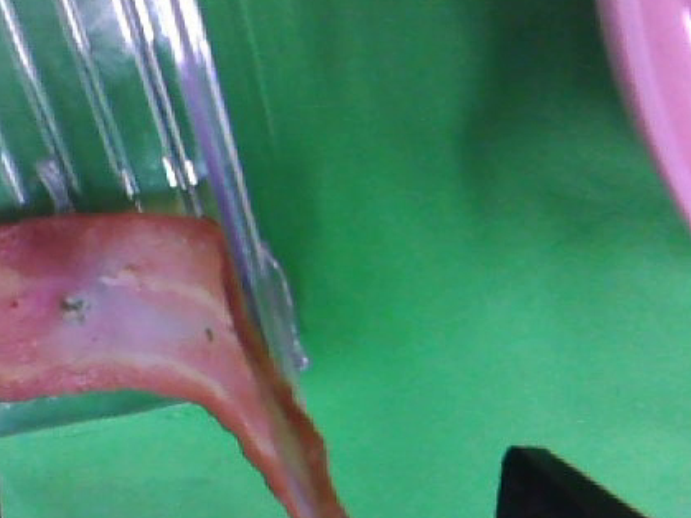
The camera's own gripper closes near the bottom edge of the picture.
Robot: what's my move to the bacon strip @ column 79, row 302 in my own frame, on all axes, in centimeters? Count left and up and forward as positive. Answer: (+3.3, +1.2, +5.4)
